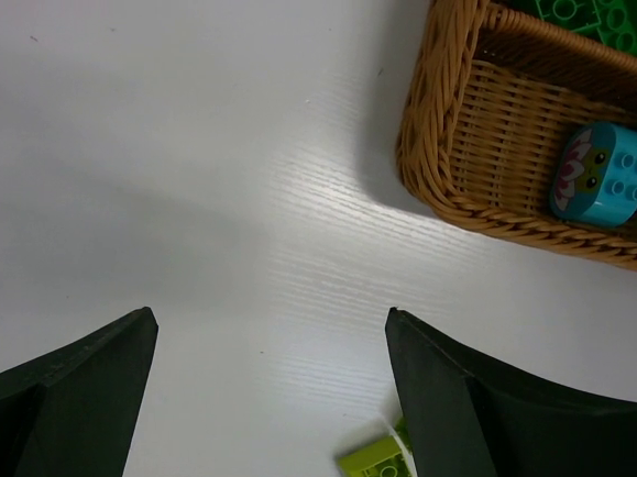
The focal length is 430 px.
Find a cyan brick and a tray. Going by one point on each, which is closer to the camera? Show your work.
Cyan brick: pixel (597, 176), depth ≈ 26.1 cm
Tray: pixel (450, 143), depth ≈ 22.2 cm
Comparison: 22.2 < 26.1
Closer to the camera: tray
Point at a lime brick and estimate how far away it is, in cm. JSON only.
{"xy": [376, 475], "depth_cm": 32.1}
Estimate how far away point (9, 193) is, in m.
0.251
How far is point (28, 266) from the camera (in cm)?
26.2
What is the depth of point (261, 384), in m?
0.305
